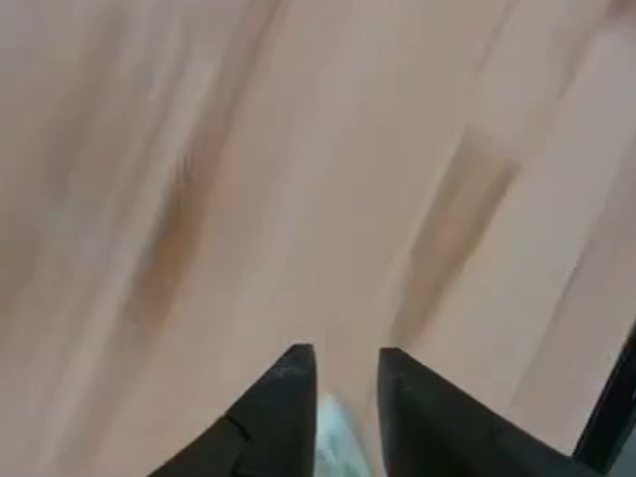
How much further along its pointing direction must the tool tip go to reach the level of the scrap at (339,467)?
9.1 centimeters
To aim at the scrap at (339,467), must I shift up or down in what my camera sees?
Down
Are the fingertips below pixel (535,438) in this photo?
No
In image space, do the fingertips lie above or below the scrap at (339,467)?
Above
